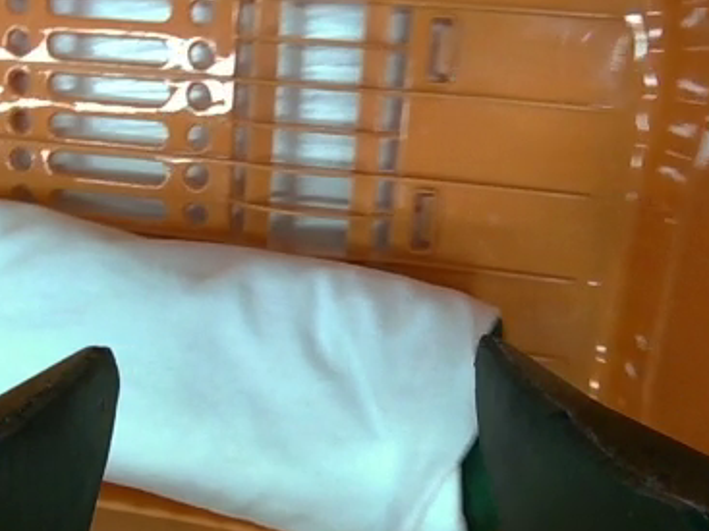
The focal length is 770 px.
Prompt: Is the surface at (648, 520) less than 10 centimeters away from where the picture was taken? True or false?
Response: True.

Prompt: In terms of distance to the camera, which is greater: the surface at (619, 418) or the surface at (213, 458)? Tell me briefly.
Response: The surface at (213, 458).

Prompt: how far away is the surface at (89, 78) from the camera in this shot
Answer in centimetres. Tell me briefly.
Response: That's 30.1 centimeters.

